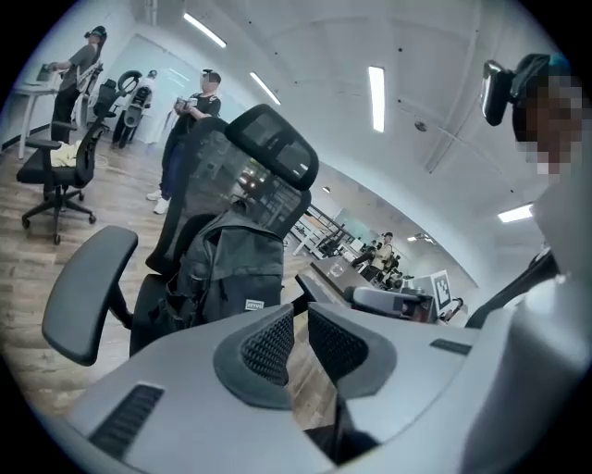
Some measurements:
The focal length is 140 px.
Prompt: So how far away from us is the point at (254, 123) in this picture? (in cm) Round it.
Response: 36 centimetres, roughly.

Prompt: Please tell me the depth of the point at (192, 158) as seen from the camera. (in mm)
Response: Looks like 323 millimetres.

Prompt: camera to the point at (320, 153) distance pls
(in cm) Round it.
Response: Depth: 358 centimetres.

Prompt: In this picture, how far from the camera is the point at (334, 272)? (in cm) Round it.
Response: The depth is 83 centimetres.

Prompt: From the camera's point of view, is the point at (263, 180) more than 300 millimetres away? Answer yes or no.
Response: Yes.

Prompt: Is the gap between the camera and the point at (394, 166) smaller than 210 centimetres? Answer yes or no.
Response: No.

